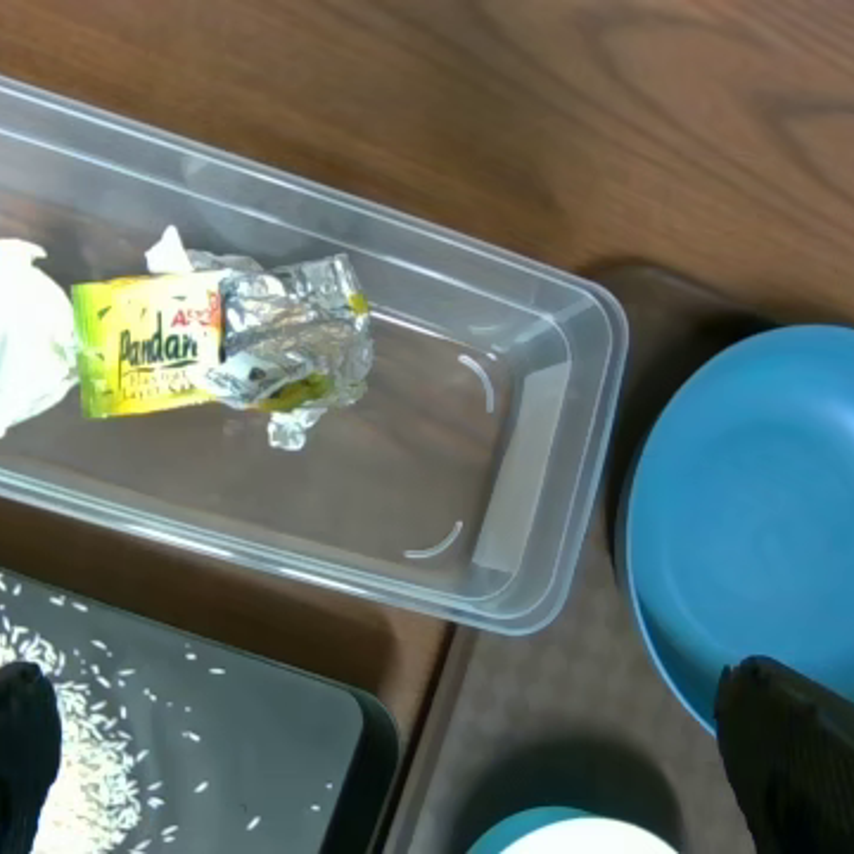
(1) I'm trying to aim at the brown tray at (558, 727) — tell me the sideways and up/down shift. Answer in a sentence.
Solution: You point straight at the brown tray at (558, 727) after moving 8.4 cm right and 21.6 cm down.
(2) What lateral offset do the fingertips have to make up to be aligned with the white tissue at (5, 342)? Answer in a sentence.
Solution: Lining my fingers up with the white tissue at (5, 342) takes a sideways move of 15.0 cm left.
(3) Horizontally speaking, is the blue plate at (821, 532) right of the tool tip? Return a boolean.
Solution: true
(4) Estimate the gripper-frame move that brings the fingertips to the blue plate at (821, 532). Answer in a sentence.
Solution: In gripper coordinates, the offset from the fingertips to the blue plate at (821, 532) is 22.6 cm right, 15.0 cm down and 26.0 cm forward.
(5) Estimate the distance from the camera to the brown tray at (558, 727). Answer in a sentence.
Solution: The brown tray at (558, 727) has a depth from the camera of 36.5 cm.
